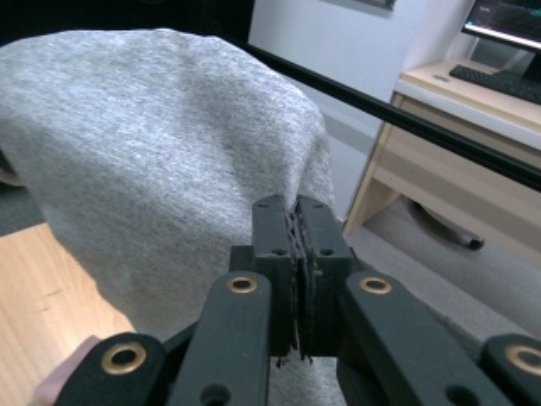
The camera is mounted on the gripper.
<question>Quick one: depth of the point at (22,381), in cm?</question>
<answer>39.3 centimeters</answer>
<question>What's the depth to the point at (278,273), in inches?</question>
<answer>3.2 inches</answer>
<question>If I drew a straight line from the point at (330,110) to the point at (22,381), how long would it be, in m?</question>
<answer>1.340 meters</answer>
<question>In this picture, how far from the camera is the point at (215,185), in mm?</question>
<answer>132 millimeters</answer>
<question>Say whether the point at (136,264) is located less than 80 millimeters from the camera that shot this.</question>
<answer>no</answer>
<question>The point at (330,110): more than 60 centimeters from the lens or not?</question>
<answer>yes</answer>
